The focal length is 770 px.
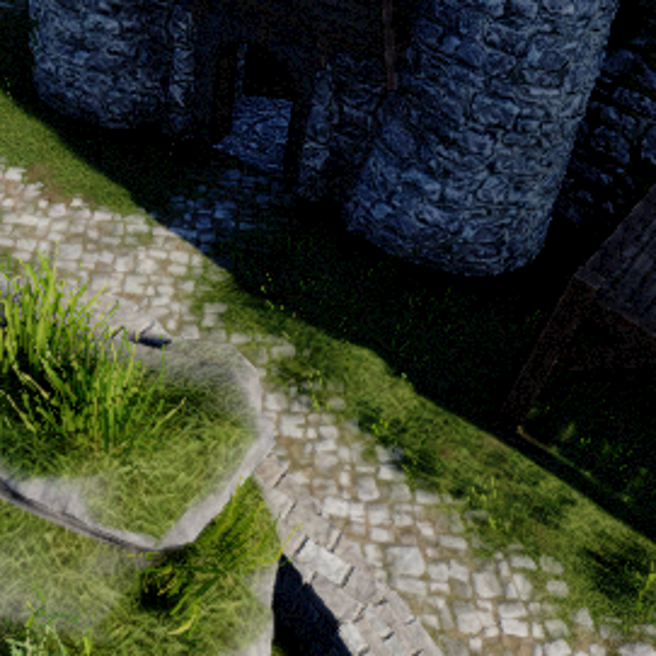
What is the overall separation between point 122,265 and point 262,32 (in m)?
4.77

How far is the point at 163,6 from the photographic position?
1471 centimetres

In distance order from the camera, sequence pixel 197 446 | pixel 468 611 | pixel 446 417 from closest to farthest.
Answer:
1. pixel 197 446
2. pixel 468 611
3. pixel 446 417

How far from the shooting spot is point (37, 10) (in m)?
15.6

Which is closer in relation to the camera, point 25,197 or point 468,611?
point 468,611

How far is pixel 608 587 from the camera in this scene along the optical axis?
1084 centimetres

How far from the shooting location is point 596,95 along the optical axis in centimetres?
1394

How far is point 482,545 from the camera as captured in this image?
11.0 meters

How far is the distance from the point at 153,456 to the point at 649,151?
12.1 metres

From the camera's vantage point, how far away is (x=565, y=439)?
12.1 meters

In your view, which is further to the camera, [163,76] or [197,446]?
[163,76]

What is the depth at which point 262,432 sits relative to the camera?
521 centimetres

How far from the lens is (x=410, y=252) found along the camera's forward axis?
14.1 meters

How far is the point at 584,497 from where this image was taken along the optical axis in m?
11.6

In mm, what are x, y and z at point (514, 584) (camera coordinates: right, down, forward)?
(2384, 3275, 10671)

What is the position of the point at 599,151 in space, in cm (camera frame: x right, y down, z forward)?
(500, -336, 1451)

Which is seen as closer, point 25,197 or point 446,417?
point 446,417

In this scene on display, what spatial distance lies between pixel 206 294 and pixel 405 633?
910 cm

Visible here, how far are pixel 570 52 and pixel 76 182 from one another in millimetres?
9396

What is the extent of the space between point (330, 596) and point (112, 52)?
13364mm

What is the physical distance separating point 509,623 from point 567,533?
1633 mm

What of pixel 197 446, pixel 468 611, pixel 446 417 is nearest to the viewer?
pixel 197 446

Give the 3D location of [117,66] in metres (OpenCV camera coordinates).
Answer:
(-4.46, -5.54, 15.58)
